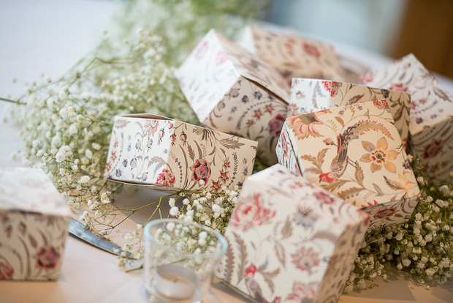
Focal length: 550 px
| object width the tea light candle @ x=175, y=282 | 3.6 centimeters |
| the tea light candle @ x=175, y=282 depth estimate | 46.2 centimeters |
